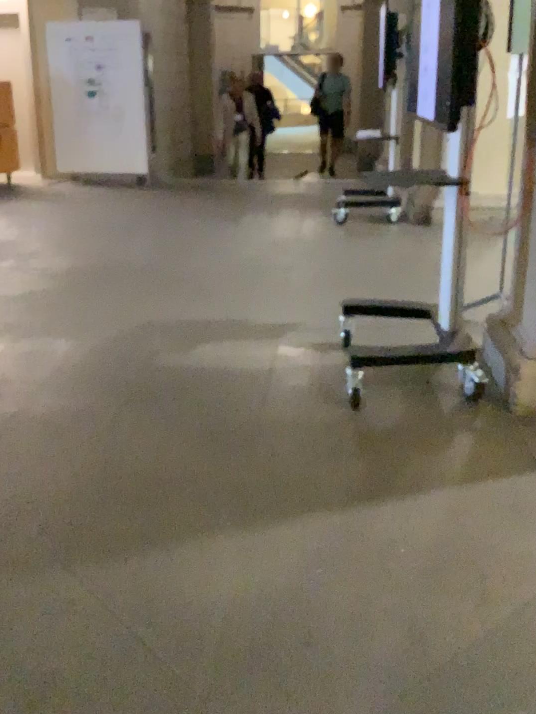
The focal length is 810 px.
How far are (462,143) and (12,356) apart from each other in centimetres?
234

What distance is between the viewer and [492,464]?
2884 millimetres

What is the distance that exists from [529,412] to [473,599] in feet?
4.10

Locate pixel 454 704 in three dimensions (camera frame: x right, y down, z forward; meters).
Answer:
(0.41, 0.76, 1.81)

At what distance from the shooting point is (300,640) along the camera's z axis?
2.01 metres

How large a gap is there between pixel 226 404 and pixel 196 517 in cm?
89

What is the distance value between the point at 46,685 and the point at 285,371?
2105 millimetres

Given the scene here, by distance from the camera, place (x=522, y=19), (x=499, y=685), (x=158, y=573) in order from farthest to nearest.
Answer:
(x=522, y=19) → (x=158, y=573) → (x=499, y=685)

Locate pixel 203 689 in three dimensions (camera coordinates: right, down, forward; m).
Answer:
(-0.14, 0.75, 1.86)

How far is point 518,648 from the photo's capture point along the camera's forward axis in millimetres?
1981

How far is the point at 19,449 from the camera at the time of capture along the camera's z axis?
9.86 feet

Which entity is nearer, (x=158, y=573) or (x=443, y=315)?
(x=158, y=573)

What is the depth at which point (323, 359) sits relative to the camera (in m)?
3.91

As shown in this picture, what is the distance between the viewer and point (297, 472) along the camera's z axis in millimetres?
2844

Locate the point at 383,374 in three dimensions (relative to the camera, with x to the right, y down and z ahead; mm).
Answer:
(523, 81, 3668)

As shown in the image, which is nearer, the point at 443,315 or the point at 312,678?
the point at 312,678

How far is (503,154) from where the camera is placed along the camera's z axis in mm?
4036

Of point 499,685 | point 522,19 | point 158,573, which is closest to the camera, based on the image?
point 499,685

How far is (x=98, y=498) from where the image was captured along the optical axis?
267 centimetres

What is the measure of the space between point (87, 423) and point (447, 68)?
6.28ft

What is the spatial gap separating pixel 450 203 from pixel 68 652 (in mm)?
2393

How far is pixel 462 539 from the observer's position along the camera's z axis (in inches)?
95.6

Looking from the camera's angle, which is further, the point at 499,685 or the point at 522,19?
the point at 522,19
